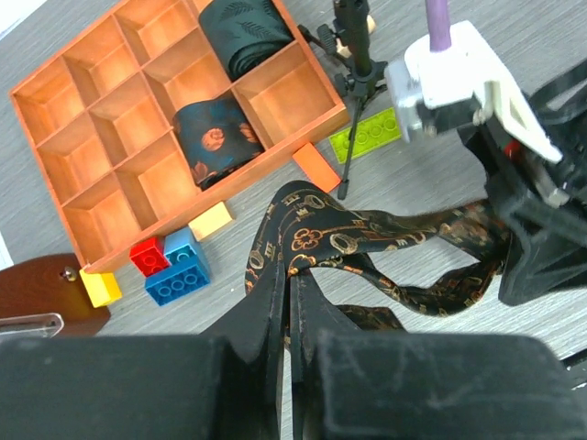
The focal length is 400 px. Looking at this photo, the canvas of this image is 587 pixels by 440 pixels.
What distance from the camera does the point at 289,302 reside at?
0.10 metres

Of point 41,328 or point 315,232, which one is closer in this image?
point 315,232

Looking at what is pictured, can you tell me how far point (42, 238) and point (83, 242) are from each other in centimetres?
10.8

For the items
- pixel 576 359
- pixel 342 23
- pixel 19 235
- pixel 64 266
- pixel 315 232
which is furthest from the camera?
pixel 19 235

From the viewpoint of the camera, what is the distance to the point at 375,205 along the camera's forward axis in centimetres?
42.4

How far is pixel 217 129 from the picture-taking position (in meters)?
0.39

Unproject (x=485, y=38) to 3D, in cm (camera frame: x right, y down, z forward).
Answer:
(19.7, -18.7, 40.5)

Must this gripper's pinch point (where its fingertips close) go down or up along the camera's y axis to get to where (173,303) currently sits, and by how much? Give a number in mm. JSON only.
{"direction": "down", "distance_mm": 82}

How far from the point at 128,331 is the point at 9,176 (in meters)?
0.28

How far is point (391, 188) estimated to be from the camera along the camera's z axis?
420 mm

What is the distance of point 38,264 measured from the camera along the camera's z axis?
1.491 ft

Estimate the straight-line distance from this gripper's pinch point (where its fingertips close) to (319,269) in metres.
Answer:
0.30

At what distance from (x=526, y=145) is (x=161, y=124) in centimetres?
41.8

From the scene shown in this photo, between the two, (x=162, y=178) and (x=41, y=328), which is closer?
(x=41, y=328)

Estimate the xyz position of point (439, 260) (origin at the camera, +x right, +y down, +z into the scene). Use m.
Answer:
(0.149, 0.042, 0.404)

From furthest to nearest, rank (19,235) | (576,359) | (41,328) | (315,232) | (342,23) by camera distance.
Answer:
(19,235)
(41,328)
(576,359)
(342,23)
(315,232)

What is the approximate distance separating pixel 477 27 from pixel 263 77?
0.749ft

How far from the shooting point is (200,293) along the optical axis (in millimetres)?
467

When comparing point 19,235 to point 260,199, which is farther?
point 19,235

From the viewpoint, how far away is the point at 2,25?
569mm

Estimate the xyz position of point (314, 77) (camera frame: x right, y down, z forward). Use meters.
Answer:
(0.023, -0.159, 0.442)

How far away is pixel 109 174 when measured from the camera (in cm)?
45.3

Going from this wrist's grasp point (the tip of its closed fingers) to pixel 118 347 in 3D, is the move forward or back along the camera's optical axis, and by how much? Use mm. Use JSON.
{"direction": "back", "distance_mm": 116}

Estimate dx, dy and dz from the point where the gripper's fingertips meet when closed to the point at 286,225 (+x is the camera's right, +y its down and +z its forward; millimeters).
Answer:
(1, -17, 9)

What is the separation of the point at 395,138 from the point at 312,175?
0.313 ft

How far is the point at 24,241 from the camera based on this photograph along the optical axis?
1.759ft

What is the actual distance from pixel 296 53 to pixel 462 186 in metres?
0.22
